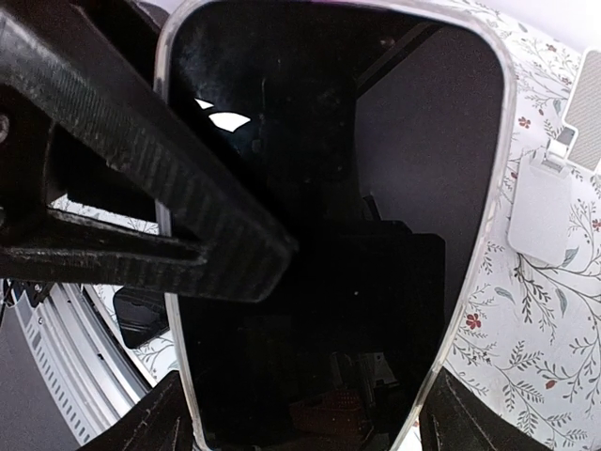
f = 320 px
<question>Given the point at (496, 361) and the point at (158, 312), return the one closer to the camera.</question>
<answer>The point at (496, 361) sits closer.</answer>
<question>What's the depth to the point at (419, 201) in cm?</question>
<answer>6.3cm.</answer>
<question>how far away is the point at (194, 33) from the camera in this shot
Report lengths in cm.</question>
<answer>The depth is 5.1cm.</answer>
